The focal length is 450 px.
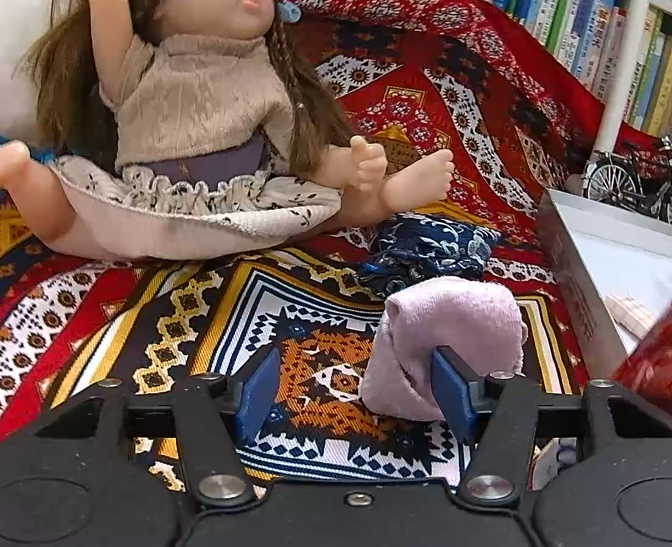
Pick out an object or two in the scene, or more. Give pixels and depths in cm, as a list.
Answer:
- dark blue printed pouch [429,248]: 23.1 cm
- red patterned cloth [56,288]: 19.1 cm

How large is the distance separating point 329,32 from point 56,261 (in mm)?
266

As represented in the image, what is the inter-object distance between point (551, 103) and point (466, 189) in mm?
128

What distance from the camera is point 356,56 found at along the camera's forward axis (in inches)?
13.57

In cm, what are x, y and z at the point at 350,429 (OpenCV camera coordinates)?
(0.5, 6.1, 17.1)

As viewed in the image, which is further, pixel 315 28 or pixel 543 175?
pixel 543 175

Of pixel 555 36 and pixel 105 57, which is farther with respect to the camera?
pixel 555 36

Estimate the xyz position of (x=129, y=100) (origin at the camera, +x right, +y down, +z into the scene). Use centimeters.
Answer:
(-11.0, -8.9, 20.9)

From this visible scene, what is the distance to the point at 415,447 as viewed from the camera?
168 millimetres

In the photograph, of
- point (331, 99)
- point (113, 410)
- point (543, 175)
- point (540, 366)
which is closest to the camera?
point (113, 410)

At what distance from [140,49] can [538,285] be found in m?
0.28

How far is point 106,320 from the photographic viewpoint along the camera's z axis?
0.632 ft

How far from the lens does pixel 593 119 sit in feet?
1.25

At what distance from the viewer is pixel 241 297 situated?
0.21 metres

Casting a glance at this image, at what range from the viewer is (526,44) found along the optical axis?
13.46 inches

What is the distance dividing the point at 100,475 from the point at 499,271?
0.882 feet

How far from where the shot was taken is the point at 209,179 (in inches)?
8.52

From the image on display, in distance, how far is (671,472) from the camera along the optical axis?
53 mm
